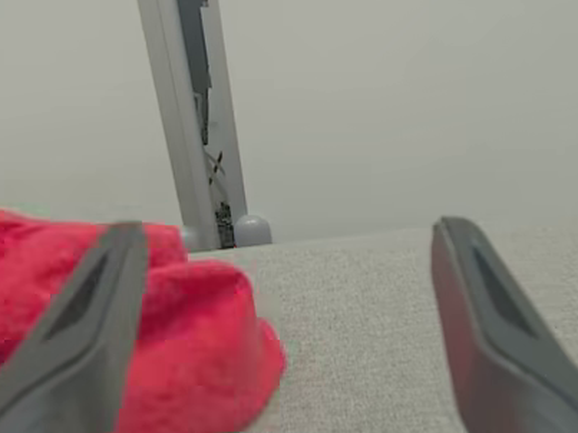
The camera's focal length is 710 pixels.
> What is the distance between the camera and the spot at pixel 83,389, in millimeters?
83 mm
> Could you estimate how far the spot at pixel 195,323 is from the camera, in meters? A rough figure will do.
0.28 m
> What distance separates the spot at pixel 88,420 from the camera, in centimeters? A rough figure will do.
8 cm
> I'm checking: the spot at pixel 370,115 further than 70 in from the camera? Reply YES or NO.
NO
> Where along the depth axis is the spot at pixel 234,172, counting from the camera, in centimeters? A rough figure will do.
75 cm
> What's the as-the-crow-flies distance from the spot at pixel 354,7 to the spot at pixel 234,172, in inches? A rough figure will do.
8 in
